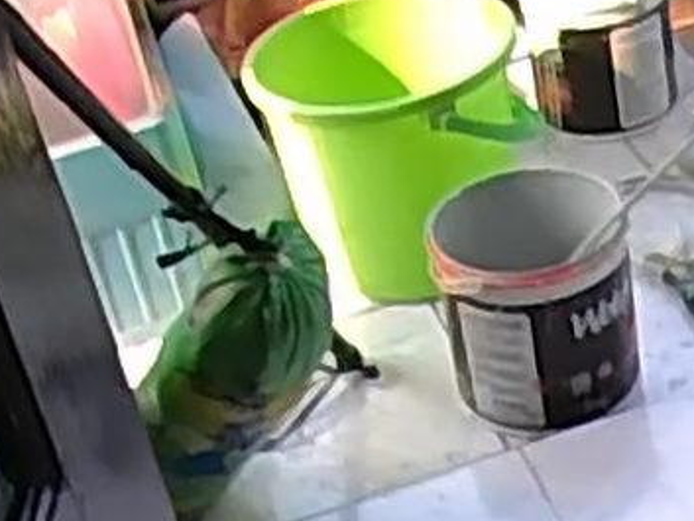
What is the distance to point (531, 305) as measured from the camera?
4.048ft

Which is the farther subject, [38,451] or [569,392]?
[569,392]

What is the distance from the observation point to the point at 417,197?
4.714 ft

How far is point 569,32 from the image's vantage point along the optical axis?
64.90 inches

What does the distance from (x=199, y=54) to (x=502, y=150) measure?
18.85 inches

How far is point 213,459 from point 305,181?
1.368ft

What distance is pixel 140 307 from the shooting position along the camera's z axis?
62.60 inches

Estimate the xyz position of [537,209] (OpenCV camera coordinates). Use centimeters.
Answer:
(16.9, -4.5, 134.0)

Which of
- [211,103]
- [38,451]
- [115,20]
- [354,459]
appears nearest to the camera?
[38,451]

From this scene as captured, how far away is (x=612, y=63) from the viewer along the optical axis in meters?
1.70

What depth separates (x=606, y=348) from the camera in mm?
1284

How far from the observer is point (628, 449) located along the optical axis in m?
1.26

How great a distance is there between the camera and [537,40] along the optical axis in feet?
5.51

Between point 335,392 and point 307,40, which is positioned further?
point 307,40

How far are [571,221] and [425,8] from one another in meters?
0.32

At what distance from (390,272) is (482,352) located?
0.23 metres

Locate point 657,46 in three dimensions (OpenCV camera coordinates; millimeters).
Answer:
(346, -239, 1678)

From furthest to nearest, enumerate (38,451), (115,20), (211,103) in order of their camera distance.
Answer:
(211,103), (115,20), (38,451)

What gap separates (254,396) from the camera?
3.722 ft

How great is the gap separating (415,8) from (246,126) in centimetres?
24.1

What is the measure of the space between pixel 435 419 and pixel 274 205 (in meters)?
0.38

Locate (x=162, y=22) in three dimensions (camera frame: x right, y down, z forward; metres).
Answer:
(-0.210, -0.271, 1.727)

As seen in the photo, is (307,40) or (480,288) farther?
(307,40)
